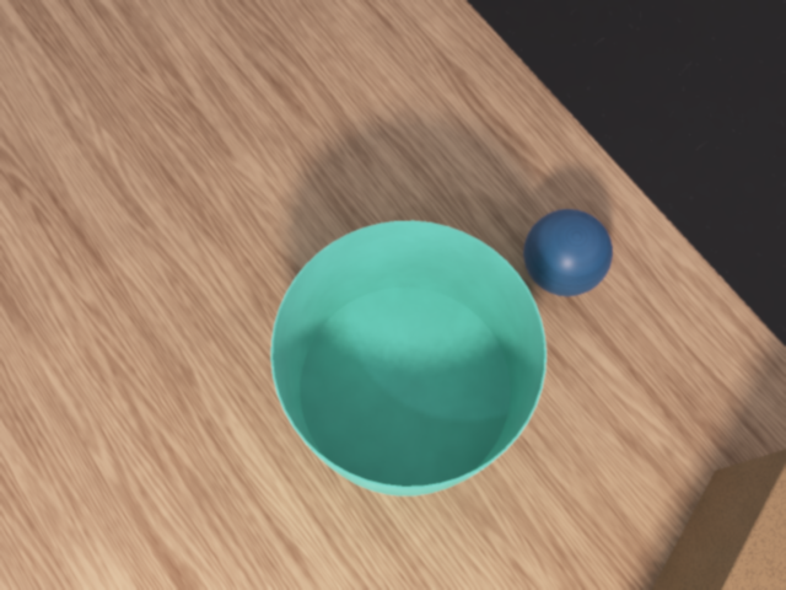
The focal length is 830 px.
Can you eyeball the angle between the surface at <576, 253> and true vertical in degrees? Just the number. 67
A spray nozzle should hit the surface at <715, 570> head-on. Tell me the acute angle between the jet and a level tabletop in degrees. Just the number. 0
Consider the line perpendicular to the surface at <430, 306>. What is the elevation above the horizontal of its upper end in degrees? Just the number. 90
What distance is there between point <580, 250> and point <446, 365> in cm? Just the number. 13
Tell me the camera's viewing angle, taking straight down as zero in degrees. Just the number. 18
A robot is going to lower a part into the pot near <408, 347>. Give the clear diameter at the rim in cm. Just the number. 17
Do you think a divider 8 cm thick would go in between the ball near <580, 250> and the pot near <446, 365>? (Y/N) N
